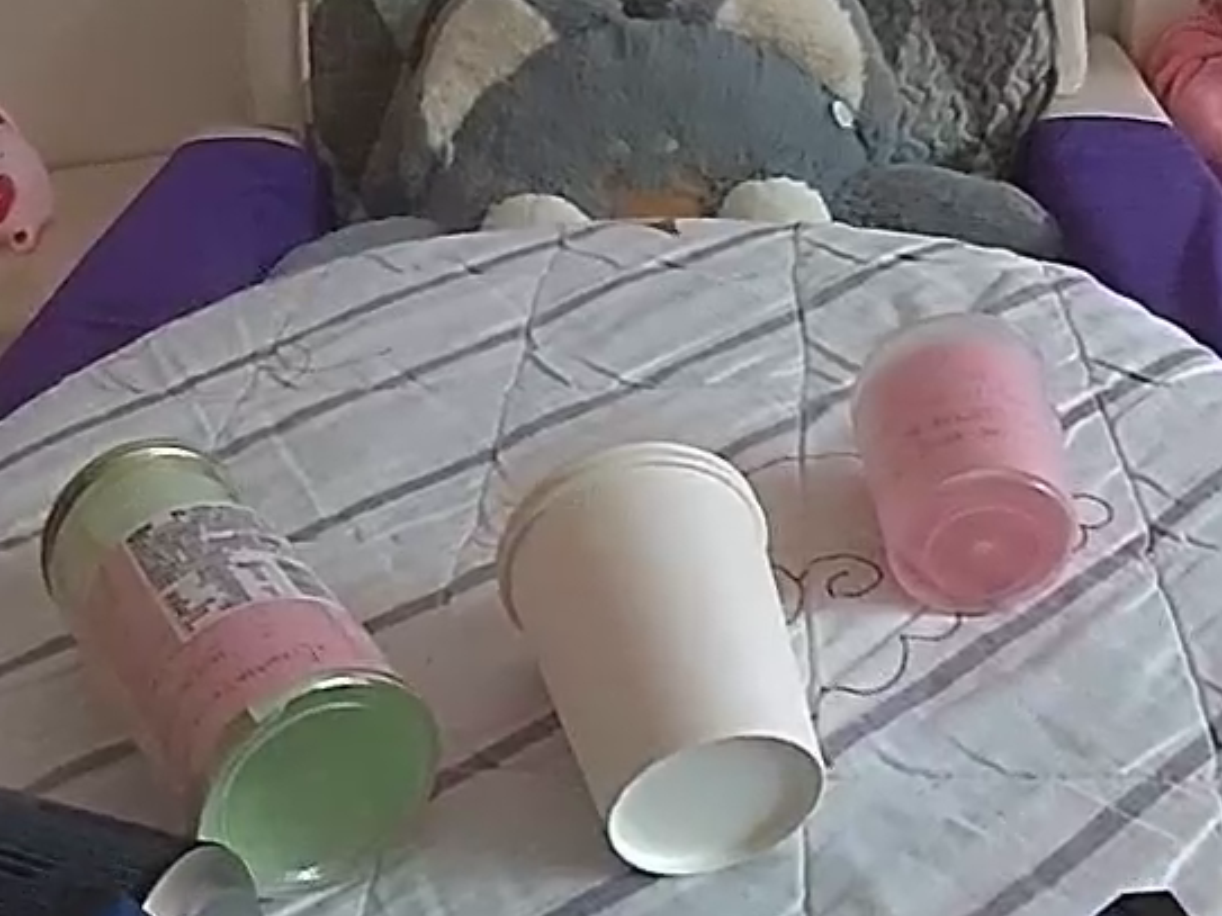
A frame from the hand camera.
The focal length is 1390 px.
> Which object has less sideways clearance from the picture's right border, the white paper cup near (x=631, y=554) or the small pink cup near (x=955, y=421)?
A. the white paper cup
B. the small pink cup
B.
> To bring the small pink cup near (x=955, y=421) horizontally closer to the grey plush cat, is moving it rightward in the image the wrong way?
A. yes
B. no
A.
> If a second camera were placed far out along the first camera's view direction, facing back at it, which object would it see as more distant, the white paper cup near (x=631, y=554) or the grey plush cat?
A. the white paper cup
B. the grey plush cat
A.
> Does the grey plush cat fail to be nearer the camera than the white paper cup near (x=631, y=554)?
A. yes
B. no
A.
